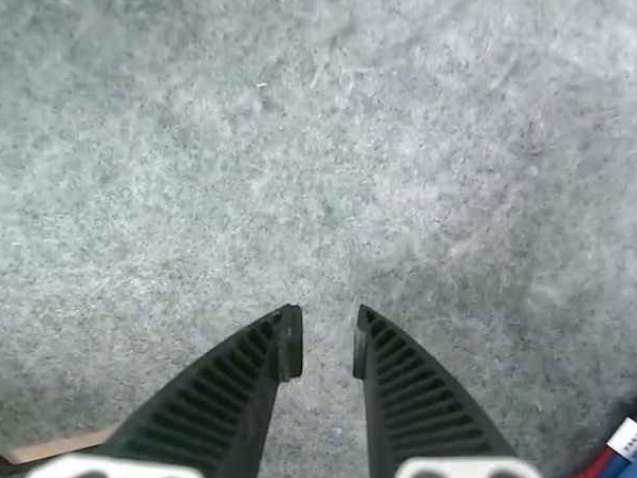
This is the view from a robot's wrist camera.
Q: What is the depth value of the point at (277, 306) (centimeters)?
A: 17.6 centimeters
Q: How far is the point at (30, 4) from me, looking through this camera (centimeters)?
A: 15.1 centimeters
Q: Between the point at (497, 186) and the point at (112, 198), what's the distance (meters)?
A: 0.136 meters
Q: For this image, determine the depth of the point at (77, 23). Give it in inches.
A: 6.0 inches
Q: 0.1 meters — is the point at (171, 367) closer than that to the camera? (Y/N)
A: N
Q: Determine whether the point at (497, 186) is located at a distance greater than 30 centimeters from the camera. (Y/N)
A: N
